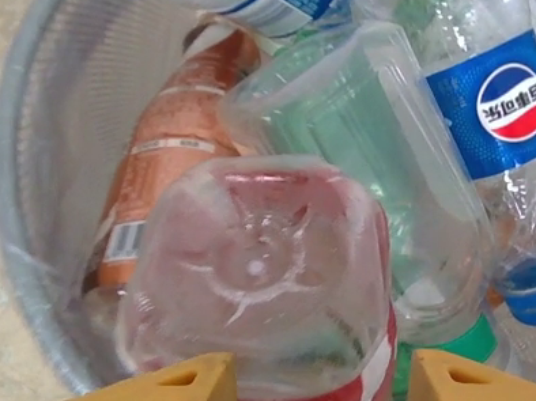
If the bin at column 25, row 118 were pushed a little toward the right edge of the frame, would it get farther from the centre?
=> No
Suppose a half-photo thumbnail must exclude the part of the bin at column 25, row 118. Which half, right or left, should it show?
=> Right
